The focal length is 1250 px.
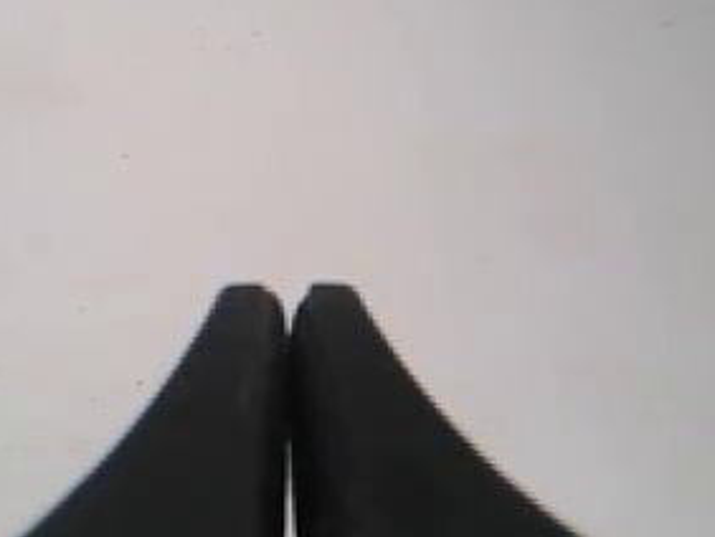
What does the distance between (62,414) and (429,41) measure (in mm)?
221

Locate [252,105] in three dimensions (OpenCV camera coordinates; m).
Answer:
(-0.040, -0.061, 0.468)

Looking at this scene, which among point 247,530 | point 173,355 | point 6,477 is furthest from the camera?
point 173,355

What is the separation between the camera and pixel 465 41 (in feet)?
1.62

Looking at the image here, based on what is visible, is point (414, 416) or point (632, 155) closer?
point (414, 416)

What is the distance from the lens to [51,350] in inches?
14.82

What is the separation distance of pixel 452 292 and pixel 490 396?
0.04m

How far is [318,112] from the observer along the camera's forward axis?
462mm

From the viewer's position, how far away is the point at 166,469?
0.274ft

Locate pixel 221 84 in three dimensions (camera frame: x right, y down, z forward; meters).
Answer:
(-0.053, -0.071, 0.479)

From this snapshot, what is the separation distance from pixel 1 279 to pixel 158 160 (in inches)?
2.93

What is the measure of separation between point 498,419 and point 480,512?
0.906 feet

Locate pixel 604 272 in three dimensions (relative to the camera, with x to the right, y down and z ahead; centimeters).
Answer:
(7.5, 0.1, 39.3)

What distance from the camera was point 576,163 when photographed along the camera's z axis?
43.4 centimetres

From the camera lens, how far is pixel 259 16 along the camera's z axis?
516mm

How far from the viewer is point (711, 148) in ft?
1.43

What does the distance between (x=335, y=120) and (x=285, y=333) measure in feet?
1.17

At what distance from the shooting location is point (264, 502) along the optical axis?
83 mm

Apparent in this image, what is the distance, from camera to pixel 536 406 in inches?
13.97

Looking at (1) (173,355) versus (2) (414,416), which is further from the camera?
(1) (173,355)

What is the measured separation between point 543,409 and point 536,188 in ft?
0.32

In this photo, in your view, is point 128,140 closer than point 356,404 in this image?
No

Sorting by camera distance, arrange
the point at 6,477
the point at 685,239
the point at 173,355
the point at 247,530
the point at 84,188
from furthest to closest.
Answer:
1. the point at 84,188
2. the point at 685,239
3. the point at 173,355
4. the point at 6,477
5. the point at 247,530
